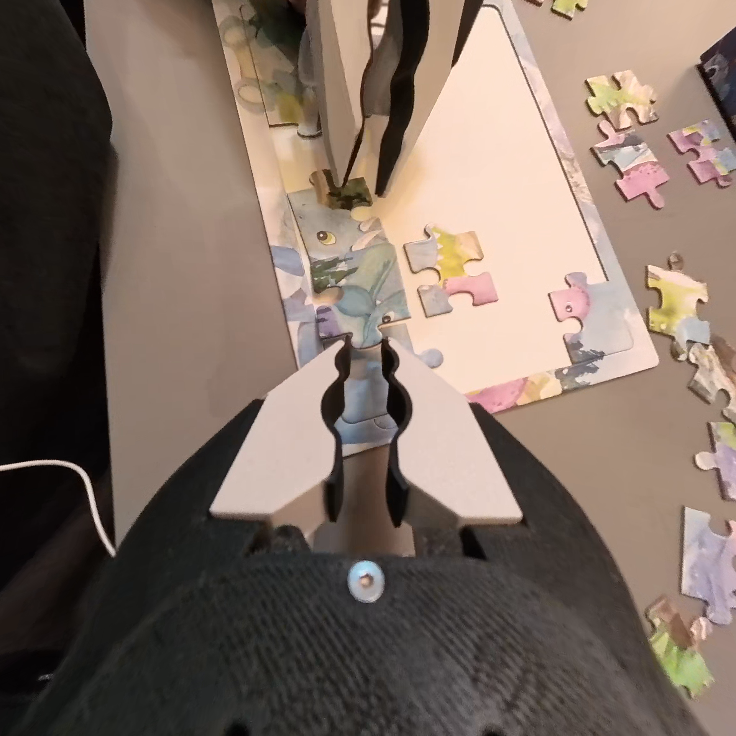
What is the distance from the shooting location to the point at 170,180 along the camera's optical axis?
0.553 feet

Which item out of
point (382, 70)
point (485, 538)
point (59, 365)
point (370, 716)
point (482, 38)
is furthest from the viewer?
point (482, 38)

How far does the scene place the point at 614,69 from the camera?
9.45 inches

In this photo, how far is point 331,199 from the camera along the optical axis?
0.593 feet

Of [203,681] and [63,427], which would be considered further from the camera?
[63,427]

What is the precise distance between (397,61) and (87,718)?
0.233 meters

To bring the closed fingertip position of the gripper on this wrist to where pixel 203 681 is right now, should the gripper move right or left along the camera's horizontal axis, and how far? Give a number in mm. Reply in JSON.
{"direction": "left", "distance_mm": 21}

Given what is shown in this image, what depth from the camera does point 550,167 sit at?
0.211 m

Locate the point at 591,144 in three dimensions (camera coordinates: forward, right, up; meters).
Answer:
(0.222, 0.161, 0.161)

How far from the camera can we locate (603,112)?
0.229 meters

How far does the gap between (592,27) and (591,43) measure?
0.060ft

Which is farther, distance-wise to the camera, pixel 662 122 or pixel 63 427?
pixel 662 122

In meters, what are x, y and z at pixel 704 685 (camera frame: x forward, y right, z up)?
(0.159, 0.174, -0.164)

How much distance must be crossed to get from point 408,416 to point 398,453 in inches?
0.66

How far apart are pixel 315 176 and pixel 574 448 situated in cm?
21.6

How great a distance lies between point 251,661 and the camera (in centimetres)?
4.2

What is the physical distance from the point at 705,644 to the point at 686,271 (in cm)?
22.2

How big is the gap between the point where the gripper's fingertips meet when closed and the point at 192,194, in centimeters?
12.6

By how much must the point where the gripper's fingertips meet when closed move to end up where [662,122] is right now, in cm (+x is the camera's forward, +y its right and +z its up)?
(8.5, 22.6, 17.5)

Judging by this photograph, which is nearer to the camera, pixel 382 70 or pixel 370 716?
pixel 370 716

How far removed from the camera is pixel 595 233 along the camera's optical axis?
206 mm

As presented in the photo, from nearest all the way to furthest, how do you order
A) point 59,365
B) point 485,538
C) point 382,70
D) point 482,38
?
point 485,538 < point 59,365 < point 382,70 < point 482,38

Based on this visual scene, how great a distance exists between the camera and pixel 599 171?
0.218m

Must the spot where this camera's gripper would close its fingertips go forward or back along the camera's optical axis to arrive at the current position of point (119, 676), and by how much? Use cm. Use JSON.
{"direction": "back", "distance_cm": 11.2}

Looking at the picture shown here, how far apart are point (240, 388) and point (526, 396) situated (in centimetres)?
15.5

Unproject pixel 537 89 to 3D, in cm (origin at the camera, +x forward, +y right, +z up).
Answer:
(22.3, 12.2, 20.1)

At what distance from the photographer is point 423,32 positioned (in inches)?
5.44
